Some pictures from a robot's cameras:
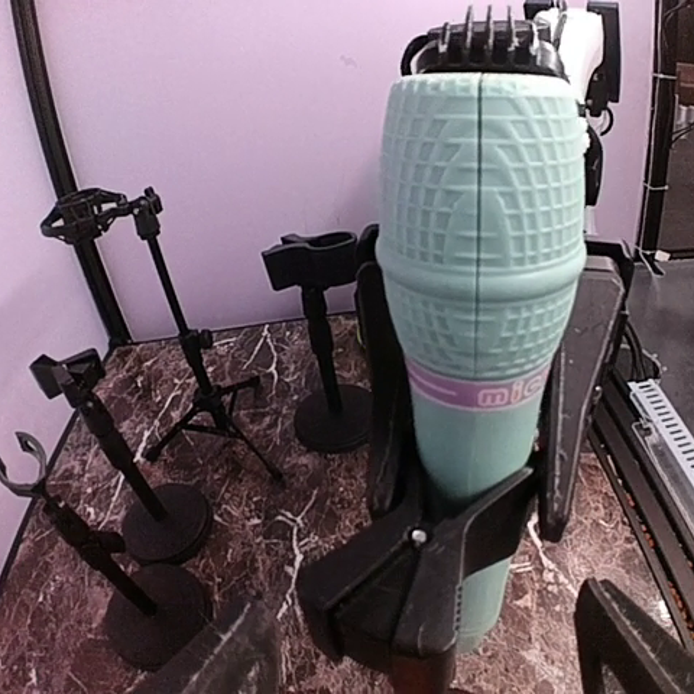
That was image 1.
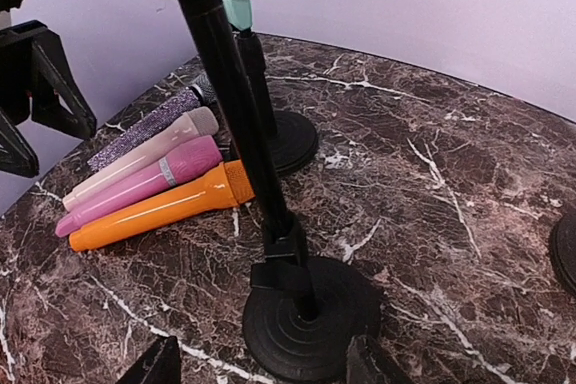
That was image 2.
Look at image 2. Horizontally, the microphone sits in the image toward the left.
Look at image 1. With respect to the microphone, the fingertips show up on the left side of the frame.
